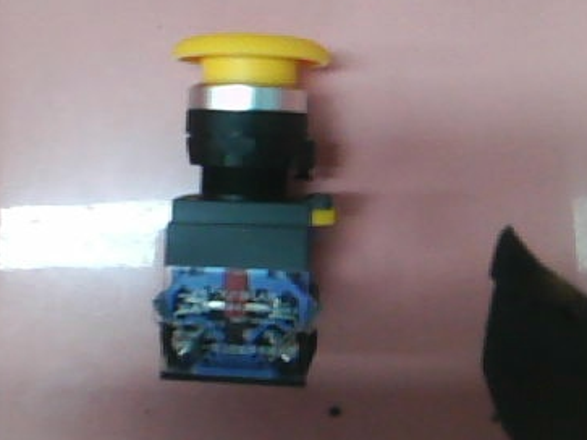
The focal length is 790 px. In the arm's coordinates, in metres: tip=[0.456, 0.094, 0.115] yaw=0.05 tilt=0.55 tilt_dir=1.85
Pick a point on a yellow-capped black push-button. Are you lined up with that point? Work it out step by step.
Yellow-capped black push-button: pixel (241, 211)
Where the gripper would land: (268, 301)
Gap right in the picture: about -0.005 m
Gap up in the picture: about 0.020 m
Picture right, in the arm's axes = (cos(yaw), sin(yaw)) = (cos(0.05), sin(0.05)) = (0.999, 0.050)
Picture up, in the arm's axes = (-sin(yaw), cos(yaw)) = (-0.050, 0.999)
Move = gap right * picture right + gap up * picture up = -0.005 * (0.999, 0.050) + 0.020 * (-0.050, 0.999) = (-0.006, 0.020) m
New position = tip + move = (0.456, 0.094) + (-0.006, 0.020) = (0.450, 0.114) m
Distance to move = sqrt((-0.006)^2 + 0.020^2) = 0.021 m
Lined up (within 0.02 m)? 0.021 >= 0.02, so no
